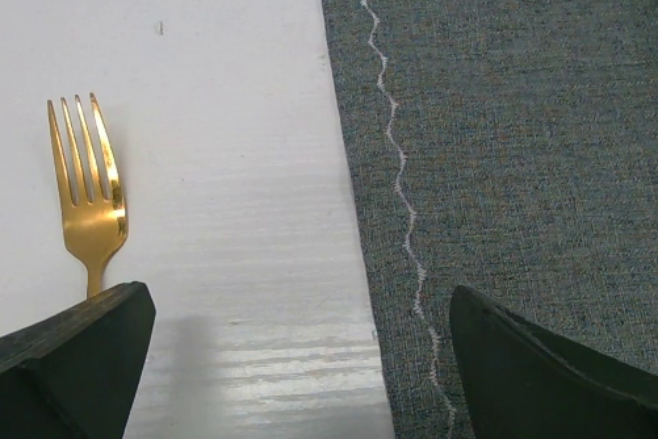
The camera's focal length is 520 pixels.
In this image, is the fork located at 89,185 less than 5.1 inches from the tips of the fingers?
Yes.

